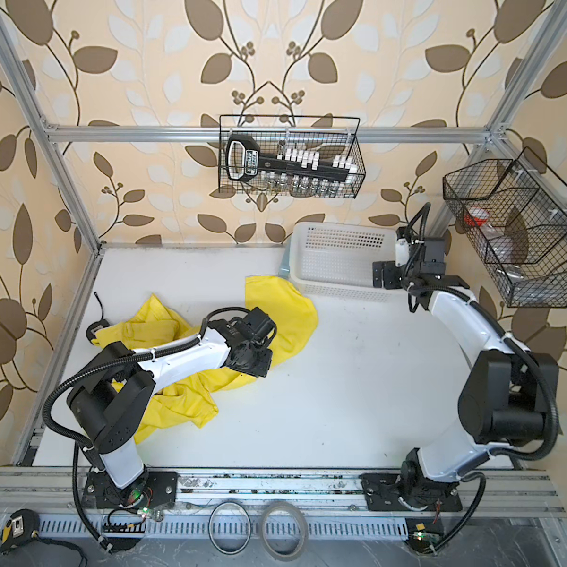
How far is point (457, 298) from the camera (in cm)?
60.1
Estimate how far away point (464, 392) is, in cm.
51.2
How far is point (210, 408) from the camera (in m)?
0.863
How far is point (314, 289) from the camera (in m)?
1.053
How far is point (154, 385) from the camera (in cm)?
46.4
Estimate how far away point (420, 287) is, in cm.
66.5
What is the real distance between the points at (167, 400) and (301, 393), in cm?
34.0
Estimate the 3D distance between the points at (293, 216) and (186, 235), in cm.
38.0
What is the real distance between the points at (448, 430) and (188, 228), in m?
0.930
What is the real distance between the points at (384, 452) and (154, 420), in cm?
53.8
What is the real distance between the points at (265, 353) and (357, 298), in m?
0.414
